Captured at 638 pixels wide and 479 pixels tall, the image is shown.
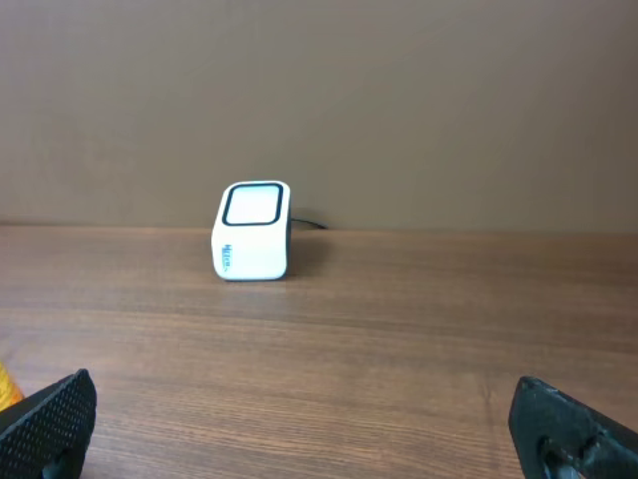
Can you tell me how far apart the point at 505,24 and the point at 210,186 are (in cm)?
44.2

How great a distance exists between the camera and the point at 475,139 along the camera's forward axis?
0.561 meters

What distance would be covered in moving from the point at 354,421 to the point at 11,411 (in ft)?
0.930

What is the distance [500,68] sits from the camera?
0.520 m

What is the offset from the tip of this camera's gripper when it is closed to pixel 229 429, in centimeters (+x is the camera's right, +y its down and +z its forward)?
(-6.4, 10.7, 22.5)

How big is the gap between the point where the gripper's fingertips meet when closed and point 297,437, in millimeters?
243

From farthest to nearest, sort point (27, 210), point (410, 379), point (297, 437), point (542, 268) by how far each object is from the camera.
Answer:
point (27, 210) > point (542, 268) > point (410, 379) > point (297, 437)

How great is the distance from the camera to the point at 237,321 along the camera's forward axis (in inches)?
17.53

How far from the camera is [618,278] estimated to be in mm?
485

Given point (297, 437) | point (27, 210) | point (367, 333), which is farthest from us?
point (27, 210)

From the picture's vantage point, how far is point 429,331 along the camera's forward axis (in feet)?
1.361

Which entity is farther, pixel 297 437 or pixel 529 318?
pixel 529 318

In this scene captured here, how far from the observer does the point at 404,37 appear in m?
0.520

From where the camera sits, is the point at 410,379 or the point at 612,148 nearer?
the point at 410,379

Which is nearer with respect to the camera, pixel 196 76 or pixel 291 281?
pixel 291 281

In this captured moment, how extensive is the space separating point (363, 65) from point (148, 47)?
11.49 inches

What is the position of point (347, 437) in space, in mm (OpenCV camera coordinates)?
(20, 142, 310)

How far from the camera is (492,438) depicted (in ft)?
1.000

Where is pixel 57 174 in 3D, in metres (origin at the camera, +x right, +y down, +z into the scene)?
(-0.429, -0.106, 0.687)

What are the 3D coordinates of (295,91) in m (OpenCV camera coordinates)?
(-0.031, -0.196, 0.568)

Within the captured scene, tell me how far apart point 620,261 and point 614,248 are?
0.038 metres

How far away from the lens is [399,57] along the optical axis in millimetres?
532

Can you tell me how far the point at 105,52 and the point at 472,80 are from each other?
49.2 centimetres

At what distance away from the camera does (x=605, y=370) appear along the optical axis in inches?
14.15

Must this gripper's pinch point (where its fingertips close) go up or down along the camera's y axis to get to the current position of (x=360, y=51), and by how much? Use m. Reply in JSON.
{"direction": "up", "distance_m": 0.268}

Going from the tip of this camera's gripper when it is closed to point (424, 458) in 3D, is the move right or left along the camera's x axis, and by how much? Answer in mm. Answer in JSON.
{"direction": "right", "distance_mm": 75}

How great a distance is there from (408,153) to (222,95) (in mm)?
266
